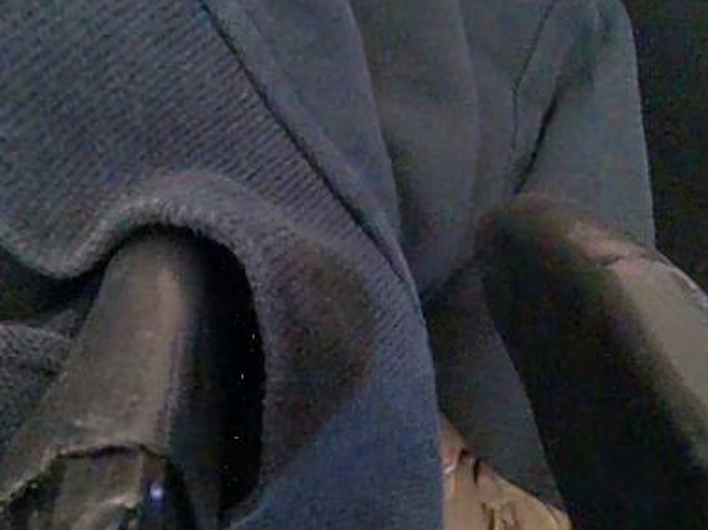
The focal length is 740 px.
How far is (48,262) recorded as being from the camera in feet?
0.275

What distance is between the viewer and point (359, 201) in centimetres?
10.6

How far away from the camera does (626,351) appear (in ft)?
0.217

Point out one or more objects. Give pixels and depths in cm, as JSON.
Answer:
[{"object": "dark collar", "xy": [293, 280], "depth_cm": 8.3}]

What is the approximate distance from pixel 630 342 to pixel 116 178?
6.1 centimetres

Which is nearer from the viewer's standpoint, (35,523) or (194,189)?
(35,523)

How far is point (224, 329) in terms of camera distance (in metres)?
0.075

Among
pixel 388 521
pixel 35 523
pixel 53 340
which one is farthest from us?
pixel 388 521

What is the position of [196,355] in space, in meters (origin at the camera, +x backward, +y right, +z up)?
(-0.066, -0.014, -0.008)

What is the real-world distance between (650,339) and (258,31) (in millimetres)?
69

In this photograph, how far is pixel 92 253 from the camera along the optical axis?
83 millimetres

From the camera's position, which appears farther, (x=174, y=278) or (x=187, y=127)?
(x=187, y=127)

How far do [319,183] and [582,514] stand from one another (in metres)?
0.055

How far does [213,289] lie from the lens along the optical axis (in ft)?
0.249

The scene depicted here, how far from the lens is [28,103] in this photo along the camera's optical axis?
0.085 metres

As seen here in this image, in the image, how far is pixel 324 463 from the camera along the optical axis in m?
0.090

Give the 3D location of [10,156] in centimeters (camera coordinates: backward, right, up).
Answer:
(-8.5, -4.1, 1.3)
